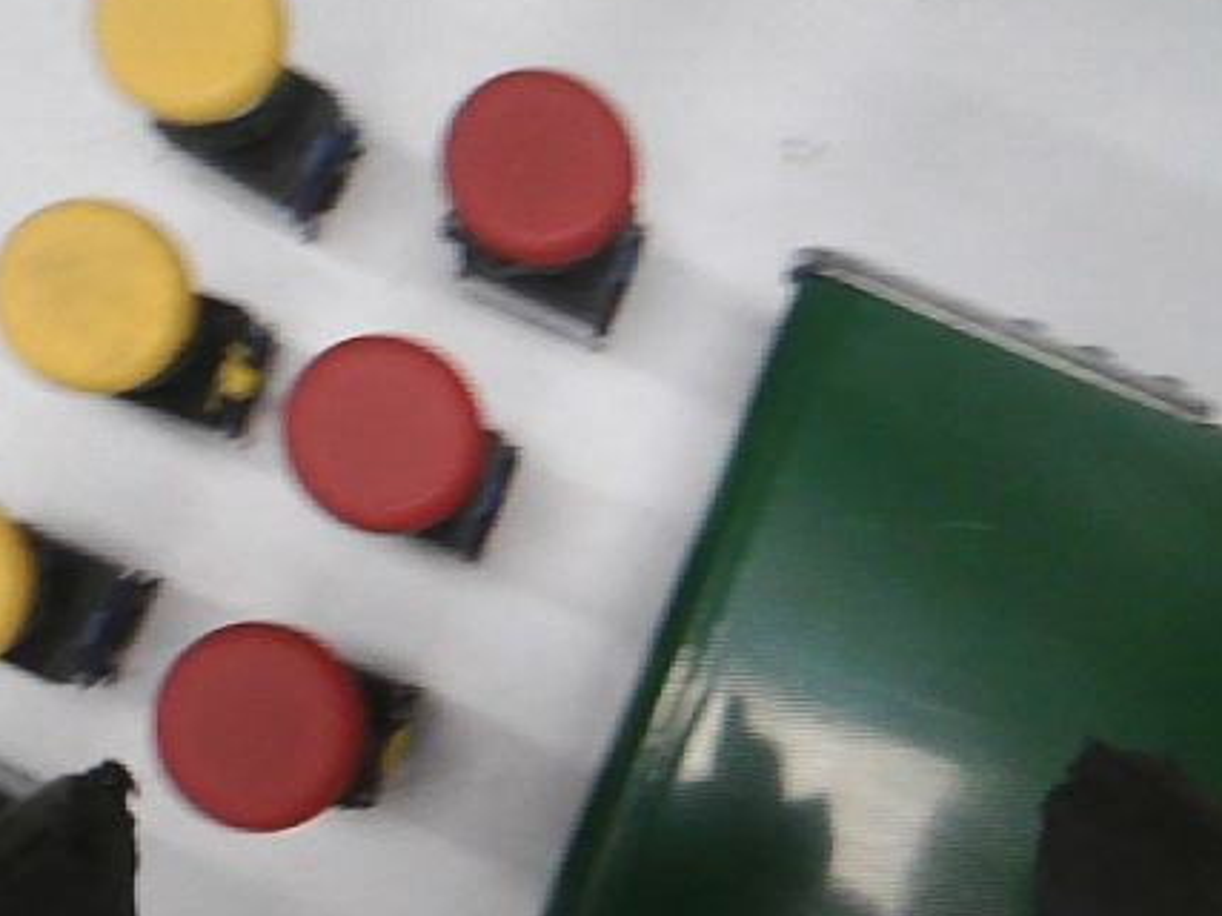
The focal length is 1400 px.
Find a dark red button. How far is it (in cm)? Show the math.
Position in the image: (379, 419)
Edge pixels: (339, 344), (430, 526)
Size in the image = √((430 - 339)² + (526 - 344)²) = 203 px
Physical size ≈ 3.8 cm
Depth = focal length × physical size / size in the image = 1400 × 3.8 / 203 = 26.2 cm
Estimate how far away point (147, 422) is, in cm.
33.3
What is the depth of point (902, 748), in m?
0.254
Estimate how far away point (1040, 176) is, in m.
0.337
